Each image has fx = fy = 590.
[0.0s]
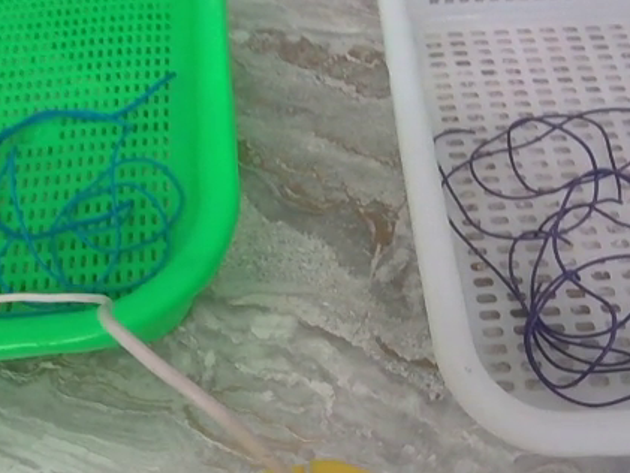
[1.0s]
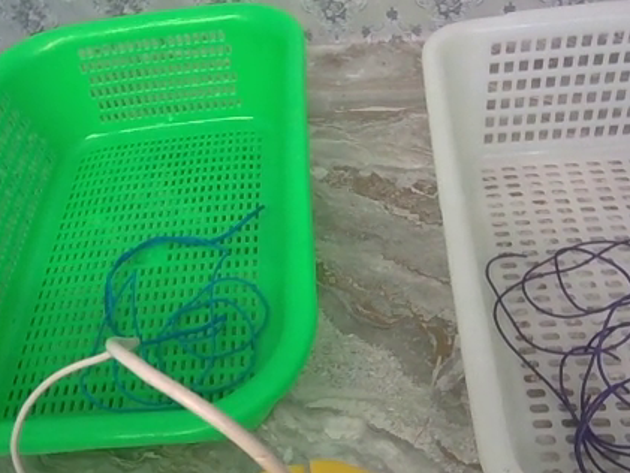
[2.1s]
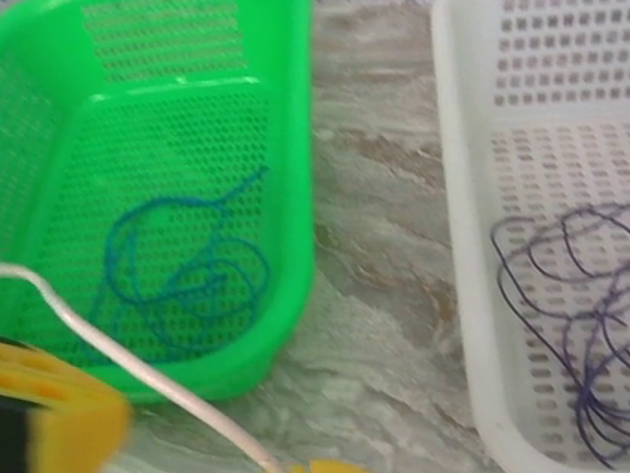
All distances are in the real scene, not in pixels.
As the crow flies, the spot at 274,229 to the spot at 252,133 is 11.0 cm.
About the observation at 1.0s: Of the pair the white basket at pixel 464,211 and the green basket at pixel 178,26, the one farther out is the green basket.
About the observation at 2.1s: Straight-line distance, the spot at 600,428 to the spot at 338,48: 39.7 cm.
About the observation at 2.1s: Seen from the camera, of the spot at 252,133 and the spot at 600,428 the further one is the spot at 252,133.
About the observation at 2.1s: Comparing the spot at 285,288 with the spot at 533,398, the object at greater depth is the spot at 533,398.
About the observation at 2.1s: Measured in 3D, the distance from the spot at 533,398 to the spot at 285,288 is 15.6 cm.
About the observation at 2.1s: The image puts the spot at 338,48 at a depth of 55.8 cm.
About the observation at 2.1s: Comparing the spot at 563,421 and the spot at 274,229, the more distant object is the spot at 274,229.
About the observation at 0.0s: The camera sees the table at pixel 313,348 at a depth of 30.1 cm.
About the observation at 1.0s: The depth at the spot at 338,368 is 37.1 cm.
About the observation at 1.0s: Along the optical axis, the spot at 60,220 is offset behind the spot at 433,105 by 11.8 cm.
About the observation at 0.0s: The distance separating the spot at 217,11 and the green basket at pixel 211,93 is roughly 5.2 cm.
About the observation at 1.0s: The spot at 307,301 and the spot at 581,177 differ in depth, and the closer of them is the spot at 307,301.
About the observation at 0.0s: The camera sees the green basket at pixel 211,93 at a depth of 25.8 cm.
